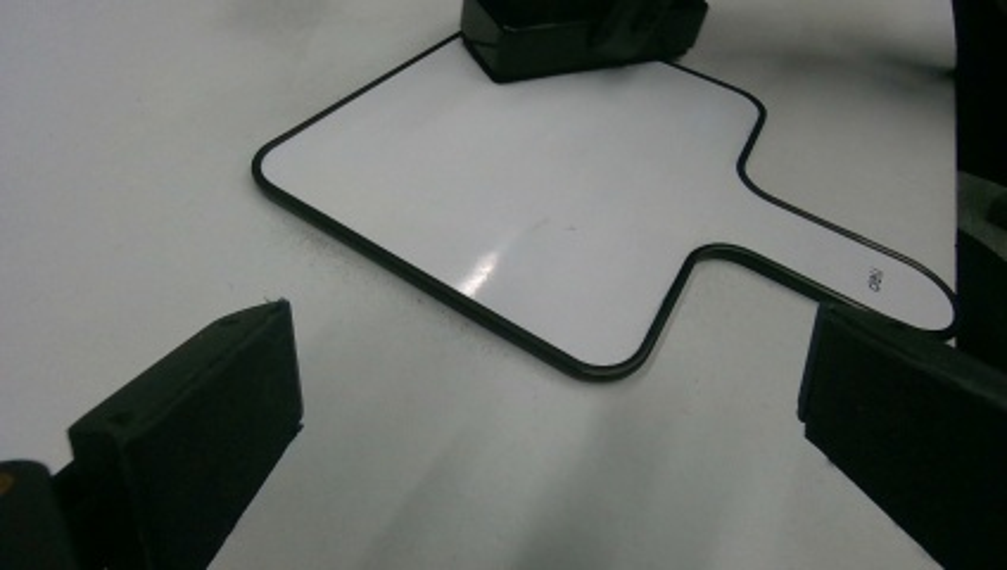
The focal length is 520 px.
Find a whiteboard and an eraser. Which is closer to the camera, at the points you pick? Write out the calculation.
Whiteboard: at (523, 200), depth: about 20.0 cm
Eraser: at (571, 32), depth: about 24.3 cm
Comparison: 20.0 < 24.3
Closer: whiteboard
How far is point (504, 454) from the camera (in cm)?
14.2
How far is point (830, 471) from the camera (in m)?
0.150
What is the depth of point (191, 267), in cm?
17.0
